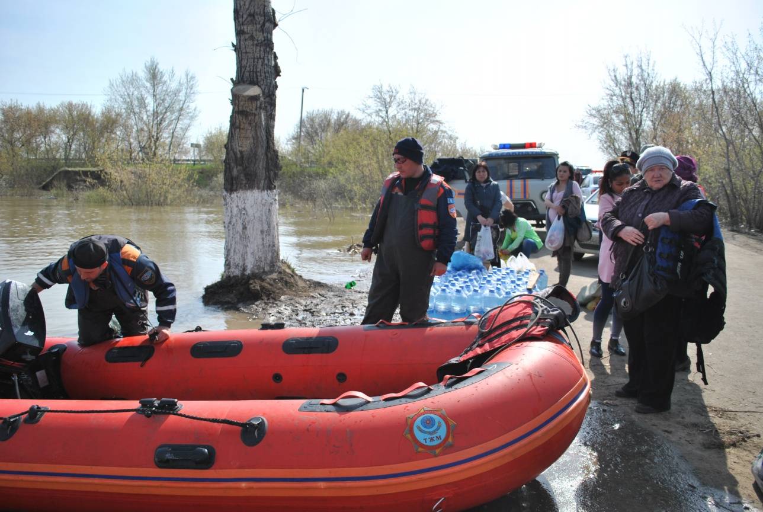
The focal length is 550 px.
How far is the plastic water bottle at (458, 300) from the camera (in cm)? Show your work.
Edges: (459, 287), (459, 317)
Physical size ~ 27.7 cm
Size in the image = 317 - 287 = 30 px
Distance = focal length * physical size / size in the image = 550 * 27.7 / 30 = 507.8 cm
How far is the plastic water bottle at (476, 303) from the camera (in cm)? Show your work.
Edges: (475, 288), (475, 313)
Physical size ~ 22.3 cm
Size in the image = 313 - 288 = 25 px
Distance = focal length * physical size / size in the image = 550 * 22.3 / 25 = 490.6 cm
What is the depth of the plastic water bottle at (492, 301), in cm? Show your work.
Edges: (487, 288), (487, 311)
Physical size ~ 20.8 cm
Size in the image = 311 - 288 = 23 px
Distance = focal length * physical size / size in the image = 550 * 20.8 / 23 = 497.4 cm
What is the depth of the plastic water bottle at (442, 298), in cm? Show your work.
Edges: (442, 286), (442, 312)
Physical size ~ 24.6 cm
Size in the image = 312 - 286 = 26 px
Distance = focal length * physical size / size in the image = 550 * 24.6 / 26 = 520.4 cm
